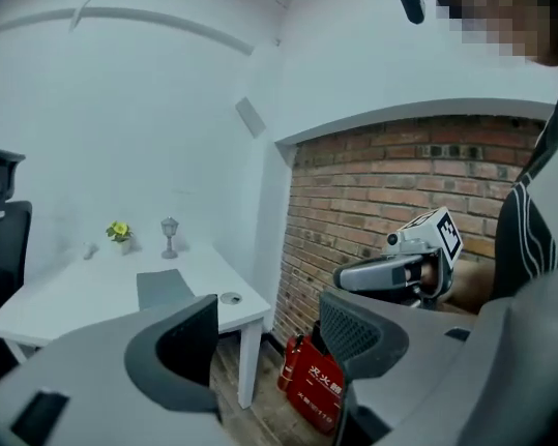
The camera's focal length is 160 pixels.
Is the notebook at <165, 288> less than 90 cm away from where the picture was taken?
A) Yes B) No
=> A) Yes
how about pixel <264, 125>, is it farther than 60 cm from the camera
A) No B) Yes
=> B) Yes
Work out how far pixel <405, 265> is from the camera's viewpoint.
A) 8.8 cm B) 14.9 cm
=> B) 14.9 cm
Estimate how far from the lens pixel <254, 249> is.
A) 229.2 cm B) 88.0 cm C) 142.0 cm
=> B) 88.0 cm
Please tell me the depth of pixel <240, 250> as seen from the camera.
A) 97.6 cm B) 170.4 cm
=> A) 97.6 cm
